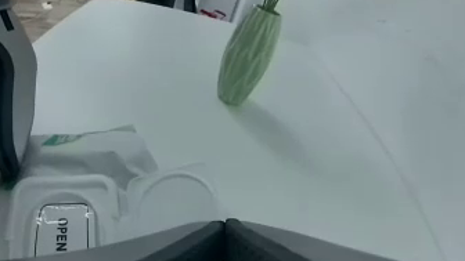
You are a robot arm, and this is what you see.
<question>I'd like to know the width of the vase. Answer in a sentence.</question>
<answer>I'd put it at 2.0 inches.</answer>
